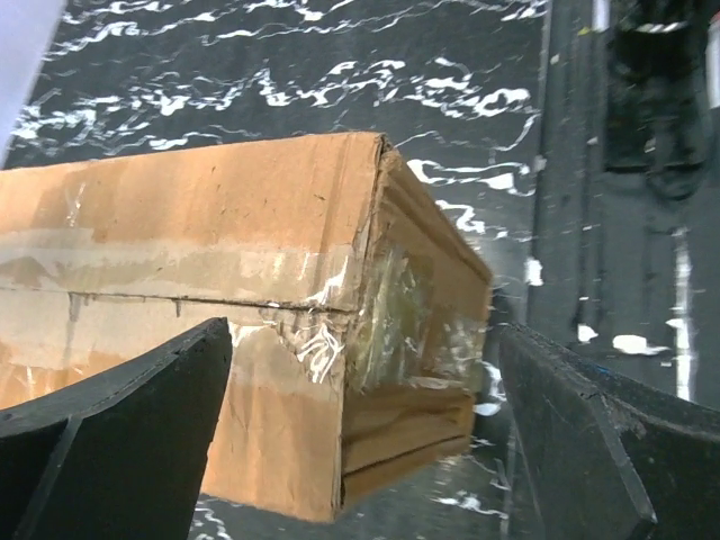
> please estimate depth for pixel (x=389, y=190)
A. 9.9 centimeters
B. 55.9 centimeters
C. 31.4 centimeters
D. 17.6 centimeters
D
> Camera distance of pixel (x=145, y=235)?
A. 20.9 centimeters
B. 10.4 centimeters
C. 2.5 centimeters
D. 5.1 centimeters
A
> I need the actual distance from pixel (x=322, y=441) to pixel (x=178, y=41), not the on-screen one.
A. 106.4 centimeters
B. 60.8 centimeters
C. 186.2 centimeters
B
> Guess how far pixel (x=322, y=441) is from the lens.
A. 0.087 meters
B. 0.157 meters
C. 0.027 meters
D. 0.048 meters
B
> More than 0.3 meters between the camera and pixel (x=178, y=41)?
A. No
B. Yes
B
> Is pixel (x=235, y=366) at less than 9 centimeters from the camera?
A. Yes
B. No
B
